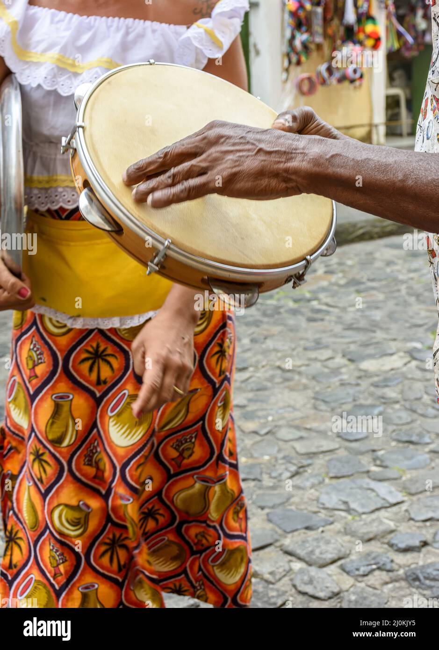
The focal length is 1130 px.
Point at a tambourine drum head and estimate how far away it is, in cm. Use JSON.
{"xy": [212, 217], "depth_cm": 107.7}
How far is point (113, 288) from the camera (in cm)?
124.6
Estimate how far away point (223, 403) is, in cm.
135.1
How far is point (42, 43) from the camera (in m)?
1.201
